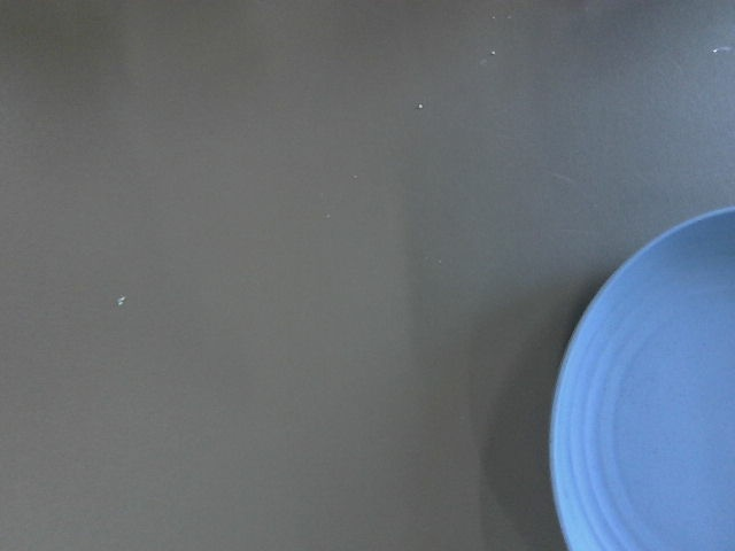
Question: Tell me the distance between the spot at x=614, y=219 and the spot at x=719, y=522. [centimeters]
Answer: Approximately 16.4 cm.

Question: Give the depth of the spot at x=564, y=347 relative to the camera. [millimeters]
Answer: Approximately 276 mm.

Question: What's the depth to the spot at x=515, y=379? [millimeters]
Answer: Approximately 272 mm.

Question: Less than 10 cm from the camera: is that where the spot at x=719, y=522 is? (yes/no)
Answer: No.

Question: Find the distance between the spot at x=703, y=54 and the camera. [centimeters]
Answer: Approximately 29.6 cm.

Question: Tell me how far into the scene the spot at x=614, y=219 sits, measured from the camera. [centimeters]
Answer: Approximately 28.4 cm.

